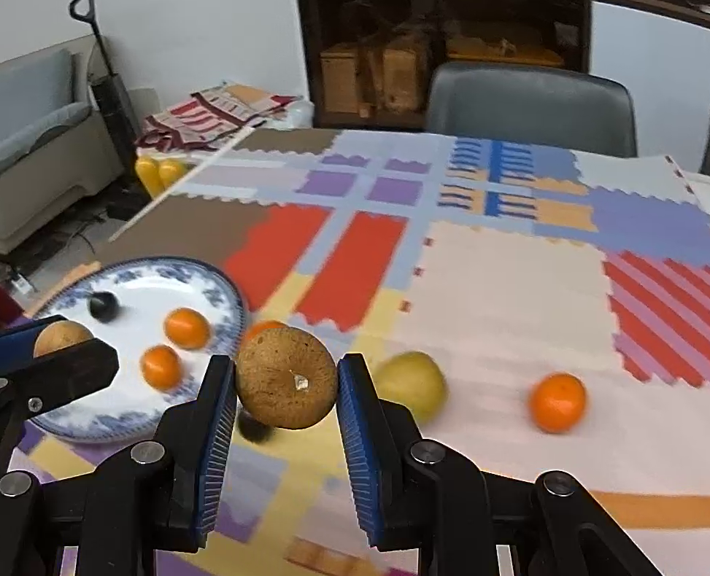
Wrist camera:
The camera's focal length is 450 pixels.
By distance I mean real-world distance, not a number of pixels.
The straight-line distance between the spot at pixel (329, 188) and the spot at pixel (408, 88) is 0.93 meters.
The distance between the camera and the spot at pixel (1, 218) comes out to 1.40 meters.
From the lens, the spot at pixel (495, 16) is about 1.11 meters away.
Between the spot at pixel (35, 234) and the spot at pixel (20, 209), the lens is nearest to the spot at pixel (20, 209).
